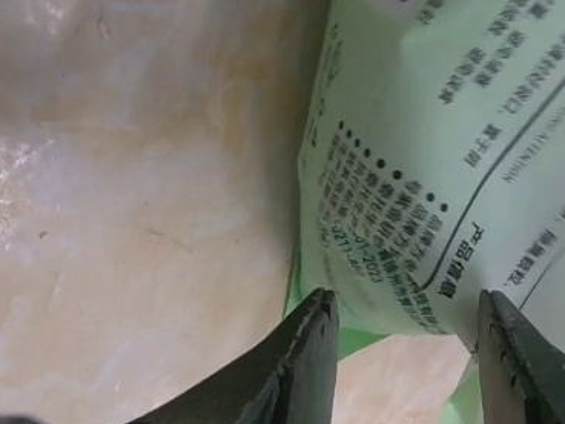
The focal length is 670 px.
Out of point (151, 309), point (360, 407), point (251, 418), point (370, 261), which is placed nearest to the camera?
point (251, 418)

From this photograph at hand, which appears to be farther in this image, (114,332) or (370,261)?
(114,332)

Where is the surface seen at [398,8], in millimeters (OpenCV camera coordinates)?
(25, -43, 139)

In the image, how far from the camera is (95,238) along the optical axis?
19.0cm

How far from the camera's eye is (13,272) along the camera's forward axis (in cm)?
17.8

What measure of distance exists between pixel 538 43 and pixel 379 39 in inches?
1.34

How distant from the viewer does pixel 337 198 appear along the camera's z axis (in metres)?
0.169

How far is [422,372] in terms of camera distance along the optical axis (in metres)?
0.360

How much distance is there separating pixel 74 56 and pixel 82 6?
0.45 inches

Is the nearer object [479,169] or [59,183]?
[479,169]

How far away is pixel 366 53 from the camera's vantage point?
0.149 metres

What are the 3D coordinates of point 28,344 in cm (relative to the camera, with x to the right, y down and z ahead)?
(-6.6, 3.5, 19.1)

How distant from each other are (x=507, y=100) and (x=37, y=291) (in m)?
0.128

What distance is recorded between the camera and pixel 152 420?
8.3 cm

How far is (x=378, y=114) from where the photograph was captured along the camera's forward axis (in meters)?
0.150

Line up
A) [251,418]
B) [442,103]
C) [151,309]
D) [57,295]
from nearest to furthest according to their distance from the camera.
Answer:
[251,418]
[442,103]
[57,295]
[151,309]

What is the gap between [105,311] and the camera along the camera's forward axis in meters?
0.202

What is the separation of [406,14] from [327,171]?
48mm

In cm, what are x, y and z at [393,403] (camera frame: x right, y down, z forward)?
(6.0, 10.3, 35.2)

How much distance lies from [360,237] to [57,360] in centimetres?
9.4

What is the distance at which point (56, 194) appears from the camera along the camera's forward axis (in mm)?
177

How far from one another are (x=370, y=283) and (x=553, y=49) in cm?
7.6
